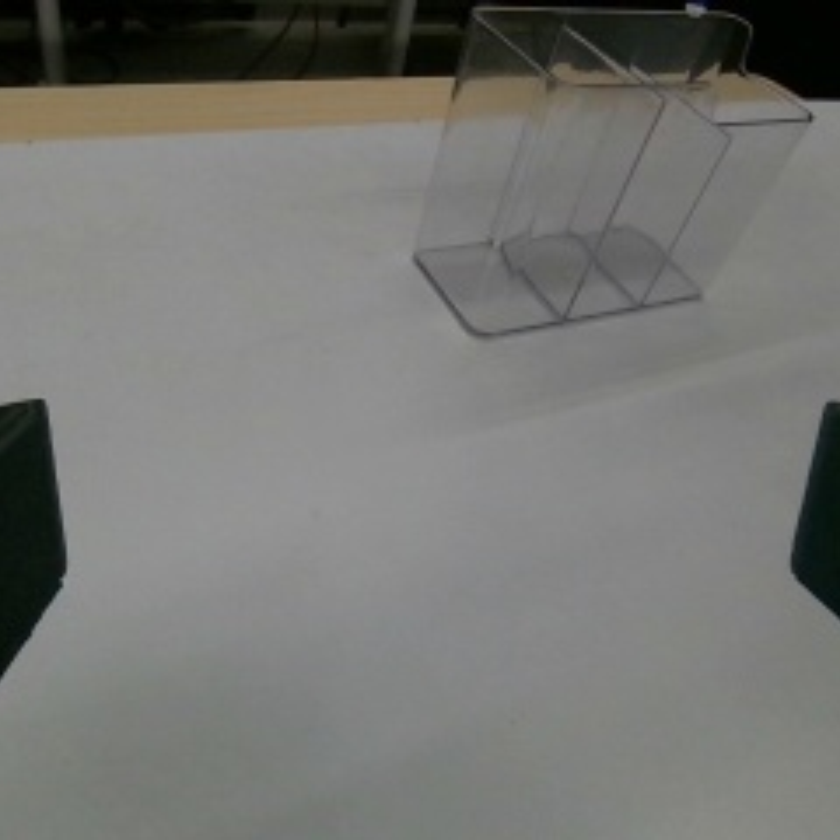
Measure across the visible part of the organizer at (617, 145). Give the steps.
Actual size ≈ 13.4 cm
Edge pixels: (437, 170), (776, 177)
Size in the image = √((776 - 437)² + (177 - 170)²) = 339 px
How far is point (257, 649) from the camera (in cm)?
19.6
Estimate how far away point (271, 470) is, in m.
0.24
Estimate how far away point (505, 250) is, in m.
0.27
